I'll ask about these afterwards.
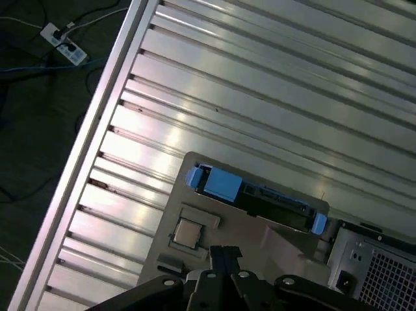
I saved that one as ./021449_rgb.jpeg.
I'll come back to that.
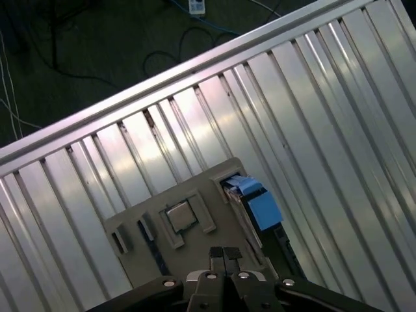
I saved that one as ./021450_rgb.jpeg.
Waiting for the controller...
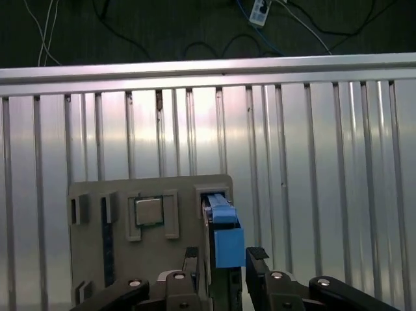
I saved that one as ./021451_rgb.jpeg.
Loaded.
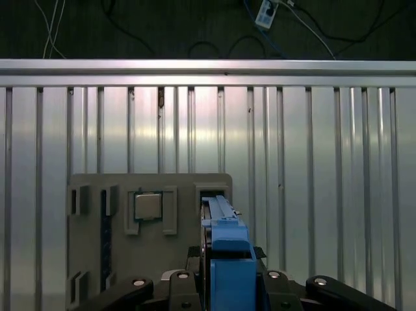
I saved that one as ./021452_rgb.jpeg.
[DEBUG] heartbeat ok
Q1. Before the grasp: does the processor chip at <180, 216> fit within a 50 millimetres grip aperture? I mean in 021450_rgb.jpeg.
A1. yep

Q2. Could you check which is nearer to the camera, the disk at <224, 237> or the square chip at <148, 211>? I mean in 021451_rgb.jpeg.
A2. the disk

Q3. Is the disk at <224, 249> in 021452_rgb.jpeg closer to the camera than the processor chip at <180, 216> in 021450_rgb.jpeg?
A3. yep

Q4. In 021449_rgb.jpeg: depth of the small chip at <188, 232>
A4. 345 millimetres

